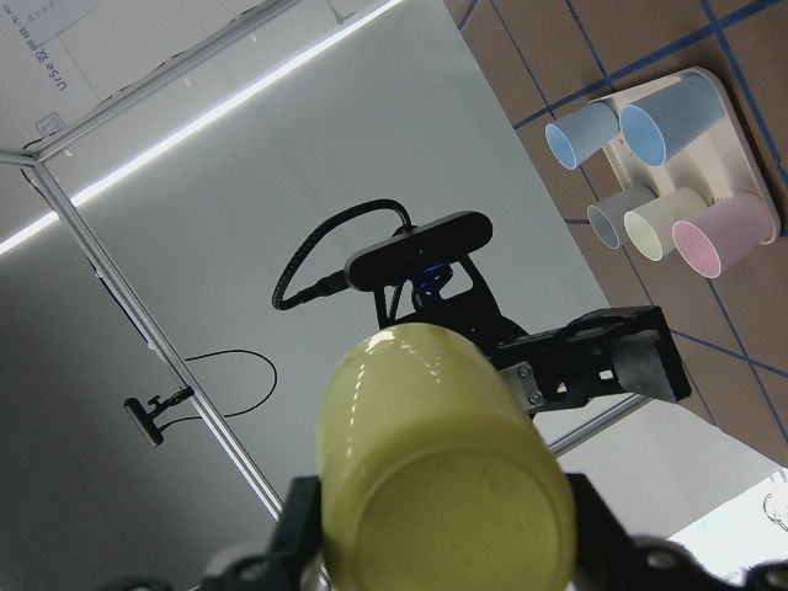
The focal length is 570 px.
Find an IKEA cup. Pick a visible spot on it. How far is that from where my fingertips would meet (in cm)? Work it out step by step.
Where the fingertips would meet: pixel (438, 501), depth ≈ 16.0 cm
IKEA cup: pixel (579, 134), depth ≈ 81.5 cm
Forward = object depth - fingertip depth = 81.5 - 16.0 = 65.5 cm
Right of the fingertips ≈ 24.8 cm
Down from the fingertips ≈ -28.7 cm
Distance = √(forward² + right² + down²) = √(65.5² + 24.8² + (-28.7)²) = 75.7 cm
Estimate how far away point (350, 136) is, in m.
2.360
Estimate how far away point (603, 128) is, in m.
0.821
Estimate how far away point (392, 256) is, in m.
0.330
